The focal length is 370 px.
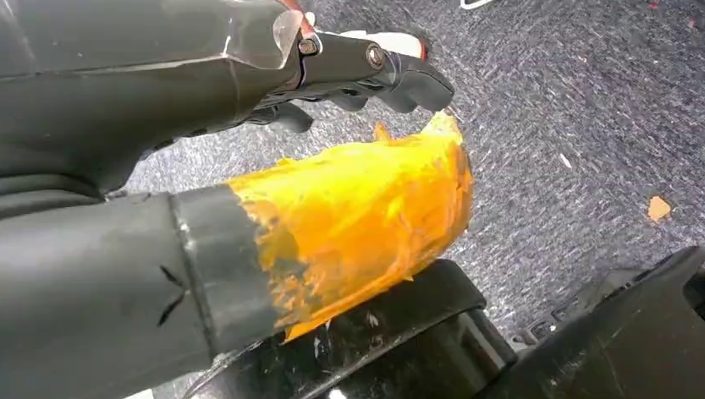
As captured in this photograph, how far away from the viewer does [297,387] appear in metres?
0.07

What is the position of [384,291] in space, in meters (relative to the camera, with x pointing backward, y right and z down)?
(-0.081, 0.007, 0.020)

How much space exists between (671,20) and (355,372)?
53.6 cm

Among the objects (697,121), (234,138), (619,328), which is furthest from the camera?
(234,138)

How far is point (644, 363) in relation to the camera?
0.09m

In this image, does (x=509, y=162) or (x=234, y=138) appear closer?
(x=509, y=162)

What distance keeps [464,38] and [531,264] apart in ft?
1.12

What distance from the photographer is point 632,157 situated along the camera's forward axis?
0.40 metres

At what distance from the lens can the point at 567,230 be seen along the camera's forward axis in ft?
1.41

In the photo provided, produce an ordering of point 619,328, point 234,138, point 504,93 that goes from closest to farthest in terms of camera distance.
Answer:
point 619,328 < point 504,93 < point 234,138

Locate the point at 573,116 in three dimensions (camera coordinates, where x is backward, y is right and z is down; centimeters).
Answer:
(-44.6, 27.0, -10.2)

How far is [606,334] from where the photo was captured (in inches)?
3.45

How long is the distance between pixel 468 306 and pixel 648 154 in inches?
16.88

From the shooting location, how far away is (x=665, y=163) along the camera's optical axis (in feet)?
1.26

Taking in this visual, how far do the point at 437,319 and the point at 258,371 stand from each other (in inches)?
1.54

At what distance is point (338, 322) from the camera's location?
0.07 metres

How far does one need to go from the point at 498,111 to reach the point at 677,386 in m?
0.47

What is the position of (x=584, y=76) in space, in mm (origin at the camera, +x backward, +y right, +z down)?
(-446, 284, -151)

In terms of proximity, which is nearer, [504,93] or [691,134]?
[691,134]

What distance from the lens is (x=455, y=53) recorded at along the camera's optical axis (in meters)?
0.56

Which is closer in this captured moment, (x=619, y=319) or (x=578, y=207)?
(x=619, y=319)

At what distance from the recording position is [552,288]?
0.43 meters

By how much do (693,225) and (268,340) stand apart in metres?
0.46
